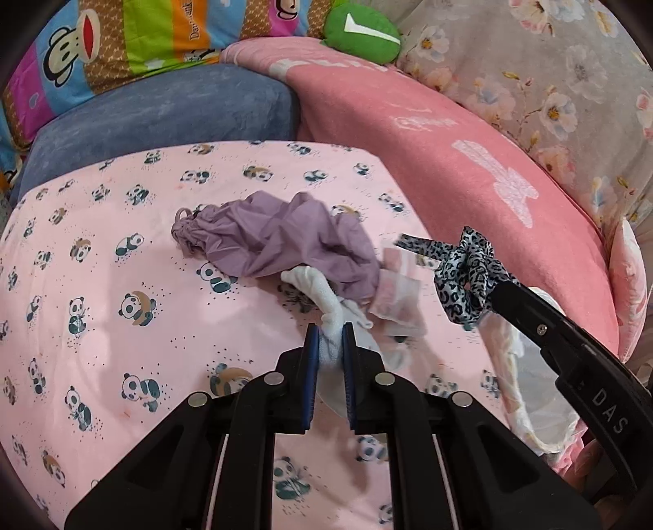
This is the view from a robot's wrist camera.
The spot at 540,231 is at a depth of 34.2cm.
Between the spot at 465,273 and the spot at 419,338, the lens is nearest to the spot at 465,273.
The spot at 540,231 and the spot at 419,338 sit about 35.5cm from each other.
